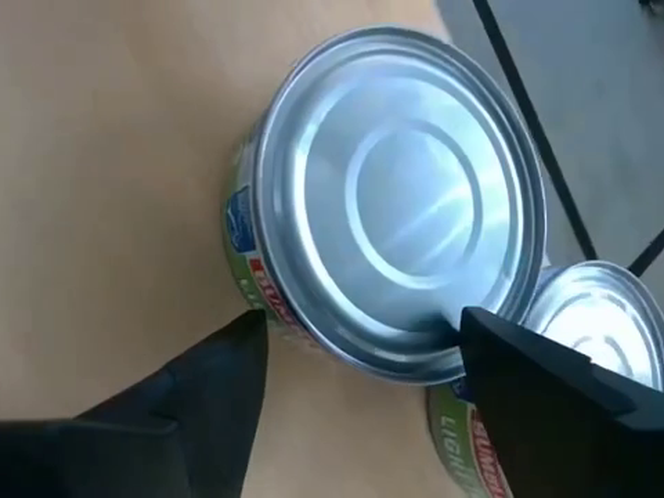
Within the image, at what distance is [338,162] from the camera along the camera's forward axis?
0.325 feet

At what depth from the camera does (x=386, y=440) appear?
13.5cm

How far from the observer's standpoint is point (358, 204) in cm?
10.1

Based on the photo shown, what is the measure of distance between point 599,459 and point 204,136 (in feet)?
0.35

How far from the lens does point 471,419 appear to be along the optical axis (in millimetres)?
130

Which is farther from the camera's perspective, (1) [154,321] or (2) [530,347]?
(1) [154,321]

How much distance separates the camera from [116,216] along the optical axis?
0.347 feet

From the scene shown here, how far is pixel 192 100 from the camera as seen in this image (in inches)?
4.60

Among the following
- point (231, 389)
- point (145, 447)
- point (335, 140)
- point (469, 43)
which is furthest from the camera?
point (469, 43)

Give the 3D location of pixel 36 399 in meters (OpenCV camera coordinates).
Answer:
(-0.063, 0.032, 0.095)

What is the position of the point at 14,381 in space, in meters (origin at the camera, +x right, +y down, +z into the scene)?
(-0.067, 0.028, 0.093)

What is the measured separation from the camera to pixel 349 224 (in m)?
0.10

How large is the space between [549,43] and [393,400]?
1.91 meters

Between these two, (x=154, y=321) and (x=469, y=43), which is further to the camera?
(x=469, y=43)

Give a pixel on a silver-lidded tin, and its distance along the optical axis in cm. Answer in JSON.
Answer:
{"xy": [400, 205], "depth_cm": 10.5}

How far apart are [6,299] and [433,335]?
0.10 m

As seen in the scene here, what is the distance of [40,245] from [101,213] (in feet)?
0.05

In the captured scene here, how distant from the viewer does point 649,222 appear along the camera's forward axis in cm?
188.2
